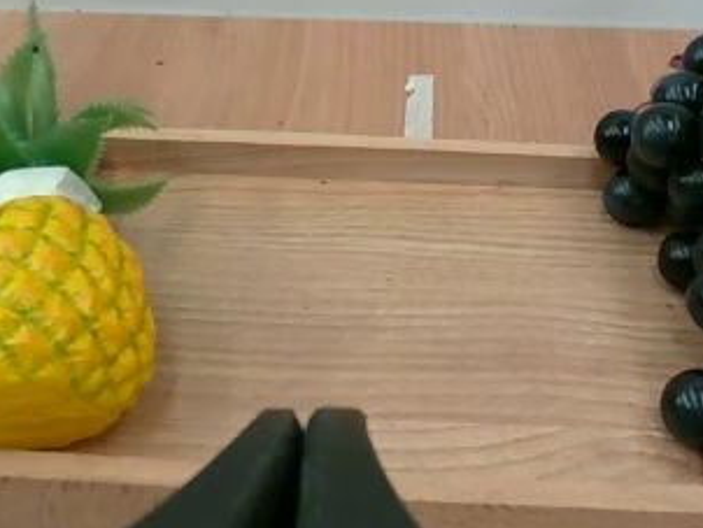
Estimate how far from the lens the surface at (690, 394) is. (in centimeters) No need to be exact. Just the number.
24
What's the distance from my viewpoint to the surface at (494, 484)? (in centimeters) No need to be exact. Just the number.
22
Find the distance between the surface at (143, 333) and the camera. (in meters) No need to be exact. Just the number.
0.24
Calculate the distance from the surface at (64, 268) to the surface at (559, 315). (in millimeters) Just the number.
151
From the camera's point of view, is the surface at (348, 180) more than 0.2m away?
Yes
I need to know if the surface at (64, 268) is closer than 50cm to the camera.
Yes
